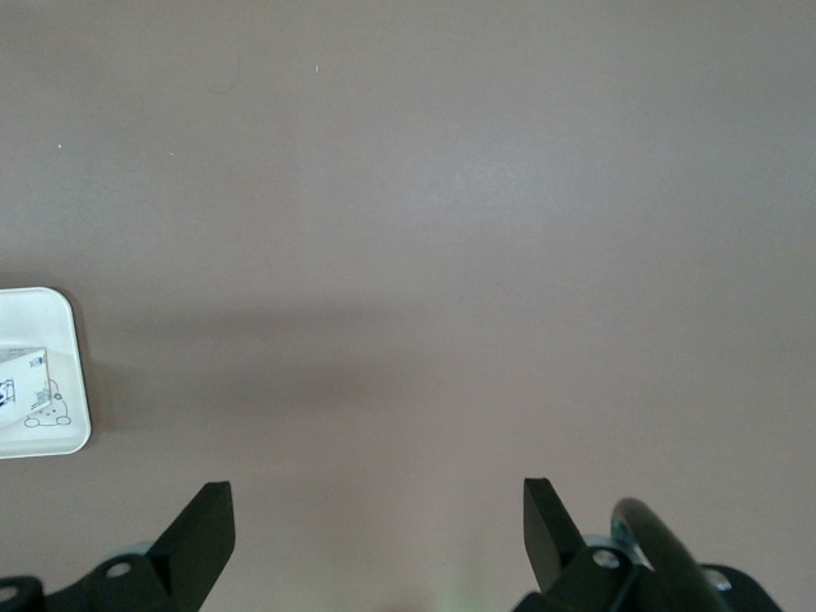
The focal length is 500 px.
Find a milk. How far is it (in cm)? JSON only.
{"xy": [26, 383], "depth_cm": 59.4}
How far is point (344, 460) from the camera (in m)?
0.66
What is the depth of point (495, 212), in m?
0.61
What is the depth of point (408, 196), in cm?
60.8
